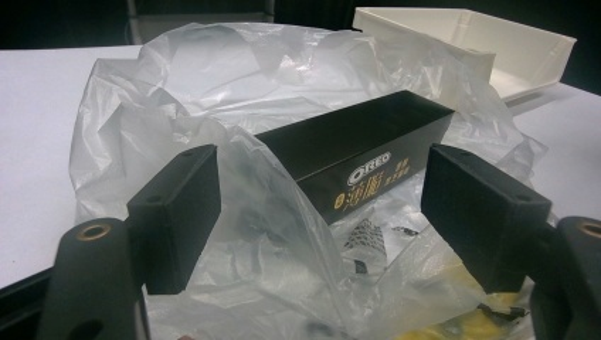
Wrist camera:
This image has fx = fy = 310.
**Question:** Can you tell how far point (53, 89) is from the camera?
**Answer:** 11.9 inches.

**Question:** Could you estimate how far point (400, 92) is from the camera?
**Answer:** 10.4 inches.

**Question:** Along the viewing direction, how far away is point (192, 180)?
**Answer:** 3.2 inches.

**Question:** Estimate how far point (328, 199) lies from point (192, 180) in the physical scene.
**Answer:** 4.3 inches.

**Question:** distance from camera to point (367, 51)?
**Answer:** 11.5 inches.

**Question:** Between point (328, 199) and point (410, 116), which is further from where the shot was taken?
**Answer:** Point (410, 116).

